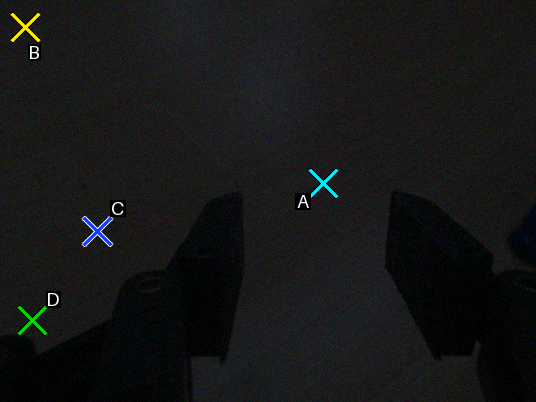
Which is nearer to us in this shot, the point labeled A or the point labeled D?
The point labeled D
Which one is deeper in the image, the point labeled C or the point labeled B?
The point labeled B
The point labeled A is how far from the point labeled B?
Approximately 324 millimeters
